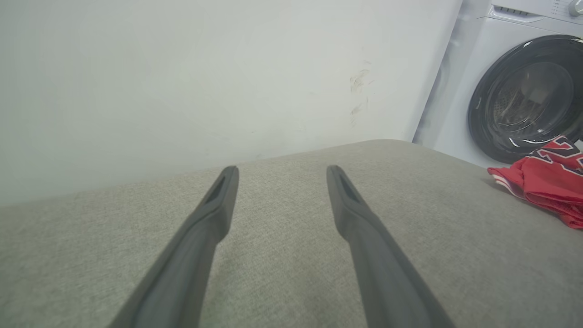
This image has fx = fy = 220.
The spot at pixel (46, 217) sits 0.169 m from the camera.
From the camera's viewpoint, the closer of the spot at pixel (510, 51) and the spot at pixel (376, 190) is the spot at pixel (376, 190).
In the real scene, the crumpled red jersey garment @ (542, 189) and the spot at pixel (510, 51) are separated by 0.750 m, point to point.
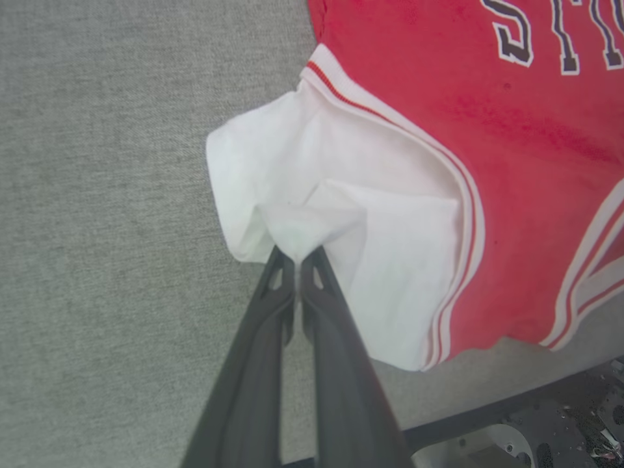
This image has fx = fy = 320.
The white sleeve @ (301, 163) sits 0.133 m from the camera.
From the camera's viewpoint, the closer of the spot at pixel (48, 93) and the spot at pixel (488, 436) is the spot at pixel (48, 93).
In the real scene, the white sleeve @ (301, 163) and the spot at pixel (266, 310) are separated by 0.076 m, point to point.
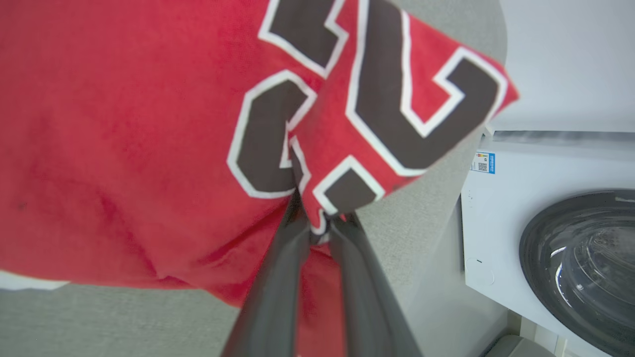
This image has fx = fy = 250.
The spot at pixel (525, 65) sits 0.529 m from the camera.
From the camera's viewpoint, the closer of the spot at pixel (559, 80) and the spot at pixel (492, 27) is the spot at pixel (492, 27).
In the real scene, the spot at pixel (510, 168) and the spot at pixel (546, 132) are separated by 0.145 m, point to point.
